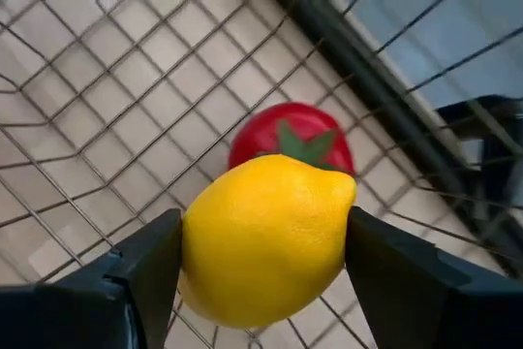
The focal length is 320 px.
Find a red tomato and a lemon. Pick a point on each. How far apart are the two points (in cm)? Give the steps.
Red tomato: at (310, 121), depth ≈ 17.5 cm
Lemon: at (266, 217), depth ≈ 9.1 cm
Difference in the image plane ≈ 5.4 cm
Depth difference = 17.5 − 9.1 = 8.4 cm
Total distance = √(difference in the image plane² + depth difference²) = √(5.4² + 8.4²) = 10.0 cm
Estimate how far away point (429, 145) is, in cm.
21.4
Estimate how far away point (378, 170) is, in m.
0.22
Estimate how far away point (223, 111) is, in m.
0.22
